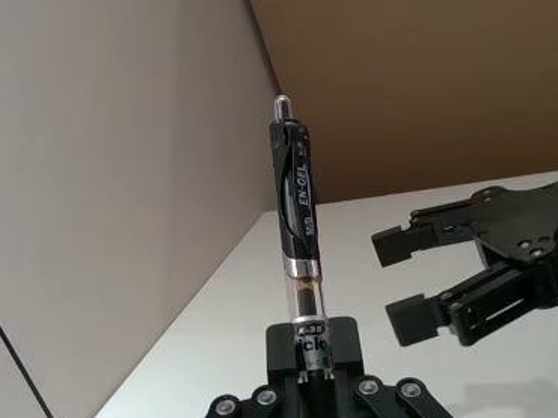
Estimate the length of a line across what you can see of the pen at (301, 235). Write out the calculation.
Actual size ≈ 1.1 cm
Opposite edges: (281, 237), (317, 234)
Size in pixels = √((317 − 281)² + (237 − 234)²) = 36 px
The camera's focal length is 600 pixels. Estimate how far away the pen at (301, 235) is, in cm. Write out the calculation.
Depth = focal length × actual size ÷ size in pixels = 600 × 1.1 ÷ 36 = 18.3 cm
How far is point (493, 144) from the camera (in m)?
0.818
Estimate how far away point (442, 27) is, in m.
0.787
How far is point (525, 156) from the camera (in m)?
0.807
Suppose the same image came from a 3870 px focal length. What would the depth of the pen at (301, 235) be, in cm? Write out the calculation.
Depth = focal length × actual size ÷ size in pixels = 3870 × 1.1 ÷ 36 = 118.2 cm
